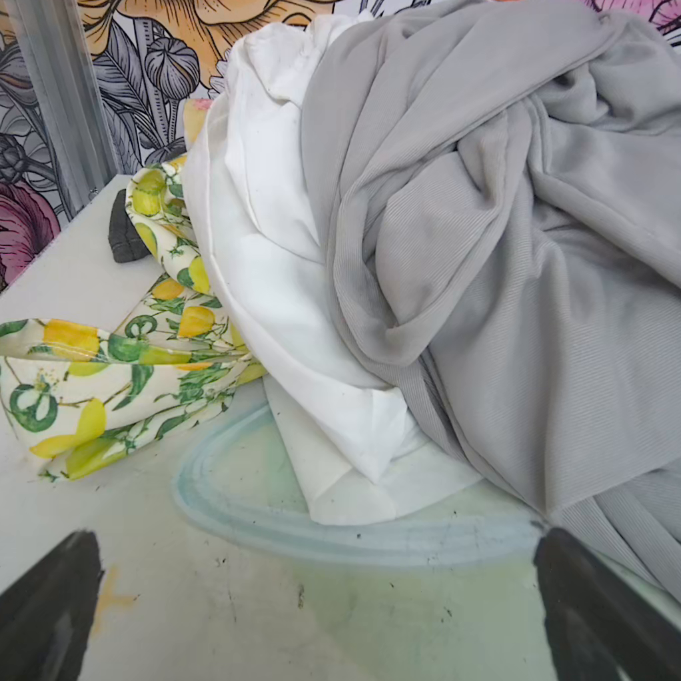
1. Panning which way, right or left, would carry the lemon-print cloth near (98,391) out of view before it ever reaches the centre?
Right.
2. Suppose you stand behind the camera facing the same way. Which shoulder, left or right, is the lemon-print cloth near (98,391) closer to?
Left.
